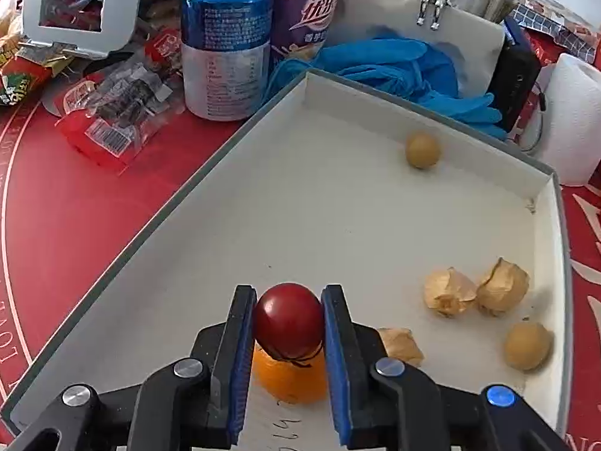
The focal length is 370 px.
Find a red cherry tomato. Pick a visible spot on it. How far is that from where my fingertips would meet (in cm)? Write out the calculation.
Where the fingertips would meet: pixel (286, 301), depth ≈ 13.1 cm
Red cherry tomato: pixel (290, 327), depth ≈ 10.3 cm
Forward = object depth − fingertip depth = 10.3 − 13.1 = -2.8 cm
Right of the fingertips ≈ 0.1 cm
Down from the fingertips ≈ 0.1 cm
Straight-line distance = √(forward² + right² + down²) = √((-2.8)² + 0.1² + 0.1²) = 2.8 cm
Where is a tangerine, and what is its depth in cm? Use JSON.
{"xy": [297, 384], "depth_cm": 12.6}
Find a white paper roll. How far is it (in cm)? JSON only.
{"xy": [585, 104], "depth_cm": 21.7}
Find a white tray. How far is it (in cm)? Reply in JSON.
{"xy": [314, 197], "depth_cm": 22.3}
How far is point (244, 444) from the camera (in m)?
0.13
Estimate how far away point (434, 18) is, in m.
0.26
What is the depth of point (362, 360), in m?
0.08
